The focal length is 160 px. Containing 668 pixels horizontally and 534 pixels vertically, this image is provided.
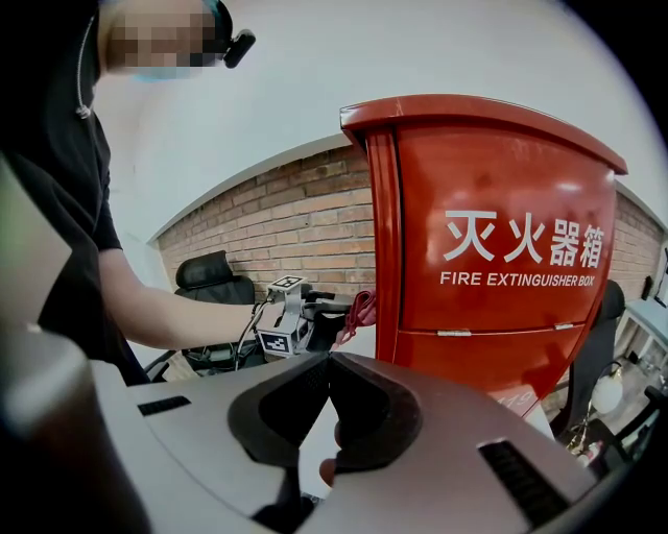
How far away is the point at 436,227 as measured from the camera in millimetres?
115

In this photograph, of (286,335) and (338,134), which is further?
(338,134)

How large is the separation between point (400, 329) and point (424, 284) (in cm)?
5.7

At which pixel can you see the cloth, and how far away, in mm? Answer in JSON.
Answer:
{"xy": [360, 309], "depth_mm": 256}

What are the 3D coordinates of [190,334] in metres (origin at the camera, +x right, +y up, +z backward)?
(-0.256, -0.113, -0.218)

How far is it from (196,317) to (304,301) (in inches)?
7.98

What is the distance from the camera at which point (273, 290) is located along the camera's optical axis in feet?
0.993

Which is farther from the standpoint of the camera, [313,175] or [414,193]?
[313,175]

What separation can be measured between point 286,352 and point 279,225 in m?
0.561

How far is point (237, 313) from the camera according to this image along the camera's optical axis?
0.265 m

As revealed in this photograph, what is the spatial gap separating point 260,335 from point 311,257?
463 mm

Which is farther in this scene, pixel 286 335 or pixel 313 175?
pixel 313 175

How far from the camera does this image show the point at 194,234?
892 millimetres

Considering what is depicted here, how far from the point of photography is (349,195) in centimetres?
52.8

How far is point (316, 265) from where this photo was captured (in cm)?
66.2

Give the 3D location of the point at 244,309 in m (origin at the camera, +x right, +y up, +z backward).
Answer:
(-0.167, -0.071, -0.276)

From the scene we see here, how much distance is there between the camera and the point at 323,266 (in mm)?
654

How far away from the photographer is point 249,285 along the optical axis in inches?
30.18
